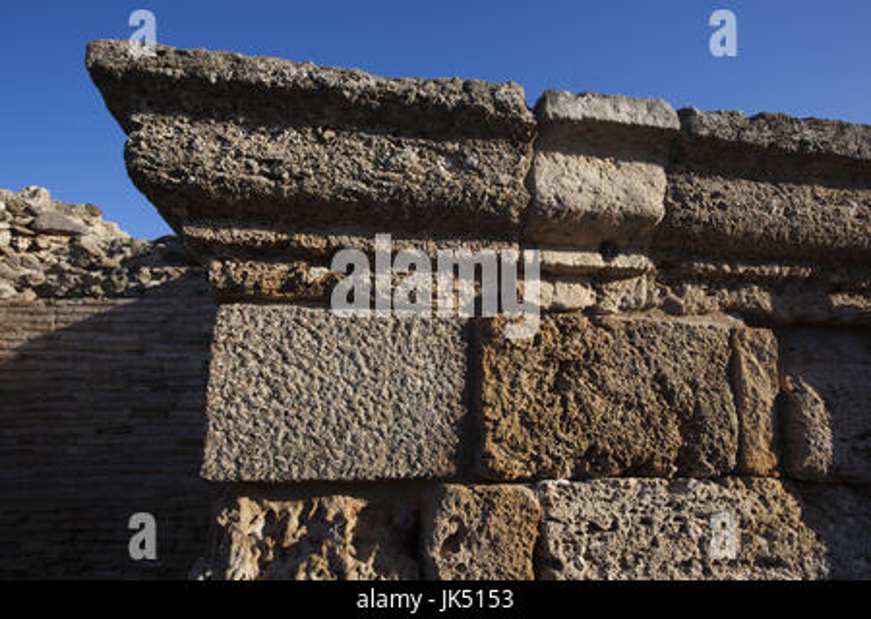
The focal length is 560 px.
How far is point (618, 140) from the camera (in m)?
1.507
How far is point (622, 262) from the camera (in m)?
1.539
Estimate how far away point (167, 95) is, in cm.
132.0
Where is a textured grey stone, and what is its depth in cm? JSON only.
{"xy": [316, 142], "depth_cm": 136.9}
